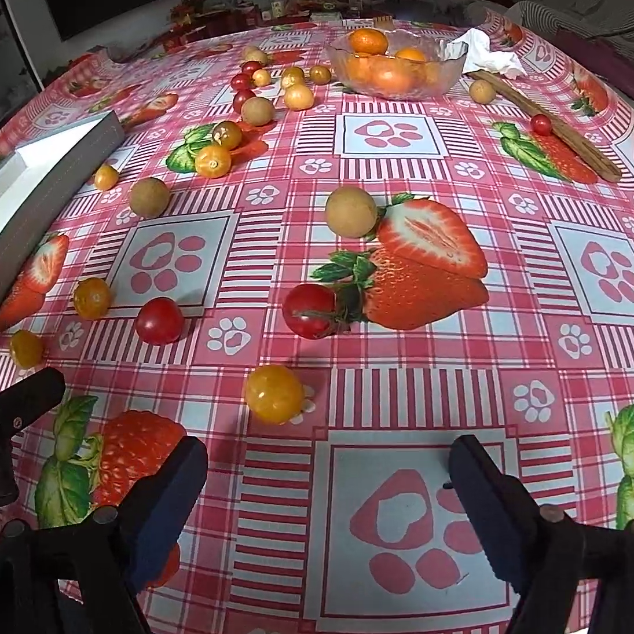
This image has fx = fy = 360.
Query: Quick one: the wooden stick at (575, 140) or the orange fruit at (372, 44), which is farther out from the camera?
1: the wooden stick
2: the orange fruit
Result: 2
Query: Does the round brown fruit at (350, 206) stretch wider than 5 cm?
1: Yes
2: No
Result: 2
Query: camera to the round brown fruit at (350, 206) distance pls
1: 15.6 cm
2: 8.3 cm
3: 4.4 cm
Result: 1
